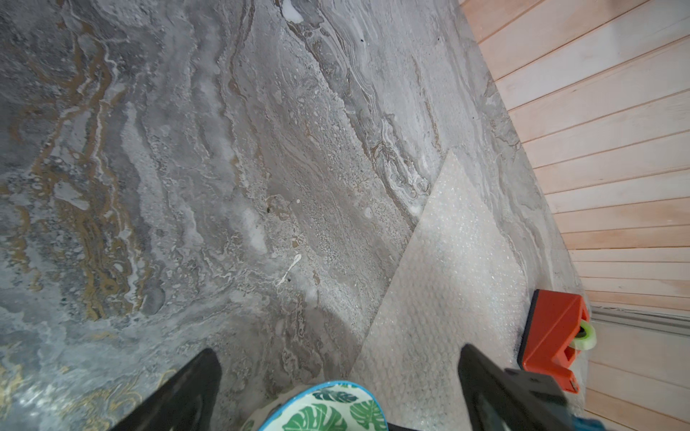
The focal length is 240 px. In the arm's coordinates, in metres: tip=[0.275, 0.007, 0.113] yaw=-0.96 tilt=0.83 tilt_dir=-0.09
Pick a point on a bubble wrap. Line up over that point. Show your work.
Bubble wrap: pixel (456, 298)
Where the gripper would land: (259, 309)
Error right in the image: about 0.255 m
Error up in the image: about -0.016 m (measured parallel to the ground, though from here the point appears above the landing spot)
Image right, in the arm's axes = (cos(yaw), sin(yaw)) = (cos(-0.96), sin(-0.96)) = (0.574, -0.819)
Image up, in the arm's axes = (-sin(yaw), cos(yaw)) = (0.819, 0.574)
Move = error right * image right + error up * image up = 0.255 * (0.574, -0.819) + (-0.016) * (0.819, 0.574) = (0.133, -0.218) m
Target = tip + move = (0.275, 0.007) + (0.133, -0.218) = (0.408, -0.211) m
Distance to move = sqrt(0.133^2 + (-0.218)^2) = 0.255 m
Already lined up (within 0.02 m)? 0.255 >= 0.02, so no
